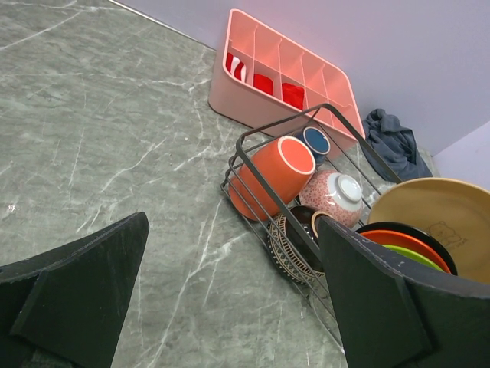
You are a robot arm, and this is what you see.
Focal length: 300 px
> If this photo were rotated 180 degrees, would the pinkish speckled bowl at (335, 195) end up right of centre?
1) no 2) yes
1
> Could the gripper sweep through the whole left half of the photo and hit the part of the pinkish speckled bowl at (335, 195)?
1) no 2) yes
1
